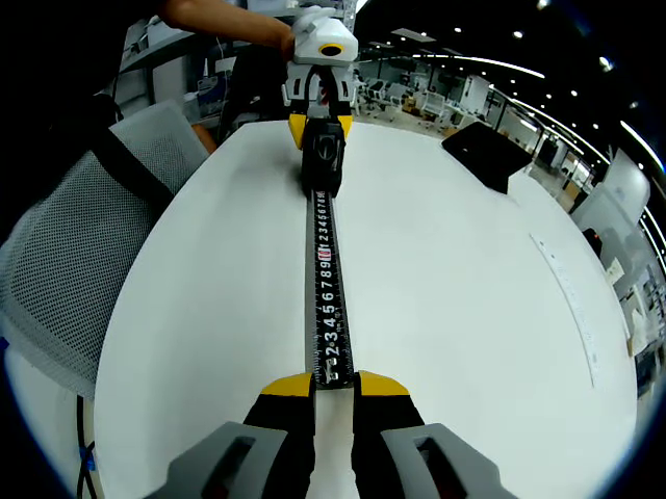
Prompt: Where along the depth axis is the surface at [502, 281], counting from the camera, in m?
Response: 0.199 meters

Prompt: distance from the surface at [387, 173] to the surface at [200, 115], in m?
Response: 1.215 meters

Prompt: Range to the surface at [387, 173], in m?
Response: 0.309 meters

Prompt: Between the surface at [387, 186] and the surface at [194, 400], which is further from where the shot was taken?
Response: the surface at [387, 186]

